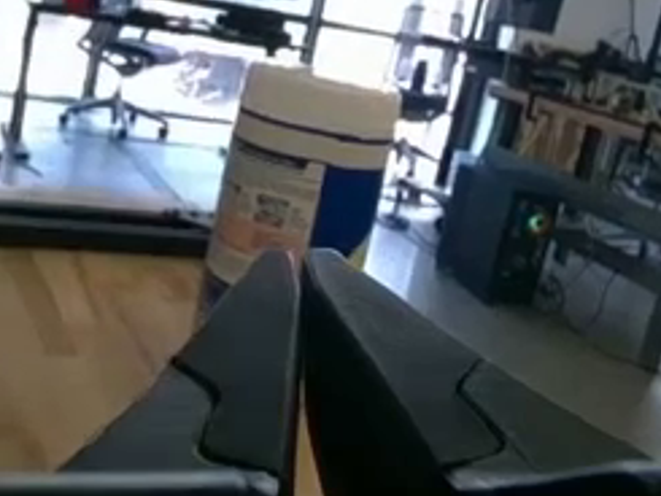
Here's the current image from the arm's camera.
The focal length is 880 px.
the depth at the surface at (x=63, y=76)? Use m. Round it. Format: JSON
Answer: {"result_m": 4.2}
From the camera's point of view, is the surface at (x=497, y=243) more than 1.6 metres away? Format: JSON
Answer: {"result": true}
The surface at (x=532, y=119) vs the surface at (x=616, y=359): is the first one nearer the camera? Format: JSON
Answer: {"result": false}
Report the depth value at the surface at (x=111, y=413). Use m. Round it. Format: JSON
Answer: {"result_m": 0.5}
Tell me the distance from the viewpoint to the surface at (x=298, y=233). Use m. Round it. Format: JSON
Answer: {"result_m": 0.5}
please estimate depth for the surface at (x=171, y=22)
Use m. Round it. Format: JSON
Answer: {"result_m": 4.2}
